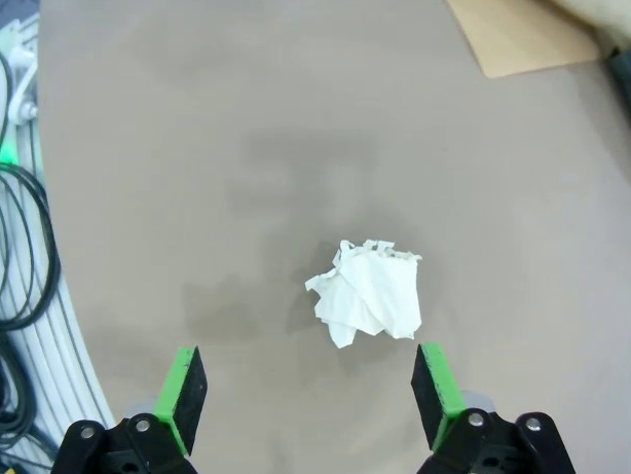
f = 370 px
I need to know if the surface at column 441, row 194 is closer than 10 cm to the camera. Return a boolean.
false

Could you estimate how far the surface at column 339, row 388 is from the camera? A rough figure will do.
23 cm.

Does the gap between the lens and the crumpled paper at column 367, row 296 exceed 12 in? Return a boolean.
false

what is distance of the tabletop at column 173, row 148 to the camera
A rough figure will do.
Looks like 22 cm.

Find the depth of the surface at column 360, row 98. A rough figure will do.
That's 22 cm.

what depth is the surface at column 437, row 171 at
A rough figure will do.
Estimated at 22 cm.

